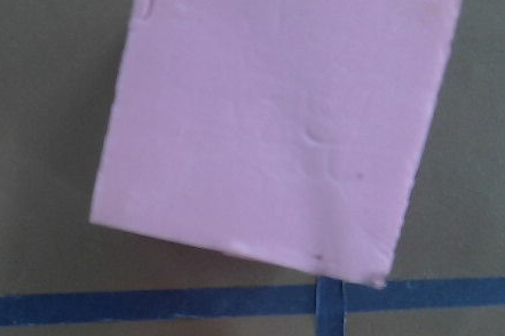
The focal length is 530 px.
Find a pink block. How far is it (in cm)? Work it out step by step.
Location: (274, 124)
Opposite edges: (119, 70), (425, 140)
Span in the image = √((425 - 119)² + (140 - 70)²) = 314 px
Physical span ≈ 6.1 cm
Distance from the camera = focal length · physical span / span in the image = 530 · 6.1 / 314 = 10.3 cm
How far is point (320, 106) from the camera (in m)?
0.10
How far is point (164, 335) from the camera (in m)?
0.17
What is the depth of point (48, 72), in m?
0.15
